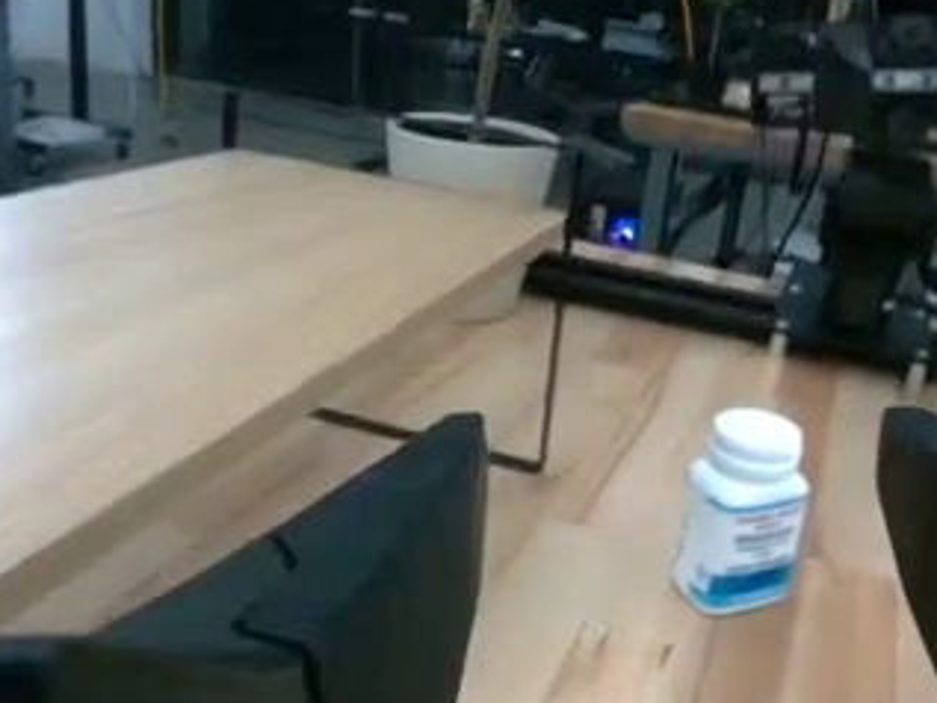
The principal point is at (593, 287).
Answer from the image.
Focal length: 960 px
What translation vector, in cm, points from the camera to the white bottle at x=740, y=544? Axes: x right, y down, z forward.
(6.3, 11.1, 41.5)
